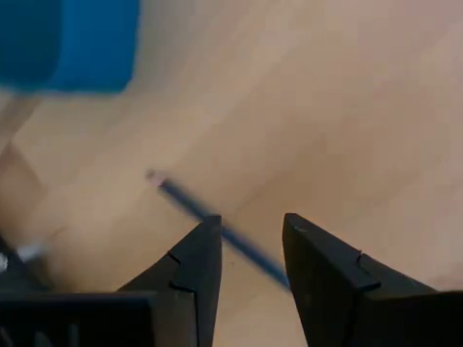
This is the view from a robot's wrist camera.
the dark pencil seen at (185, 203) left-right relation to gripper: left
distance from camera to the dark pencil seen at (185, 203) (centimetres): 19.5
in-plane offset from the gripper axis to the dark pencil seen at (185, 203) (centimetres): left: 3.3 and down: 2.7
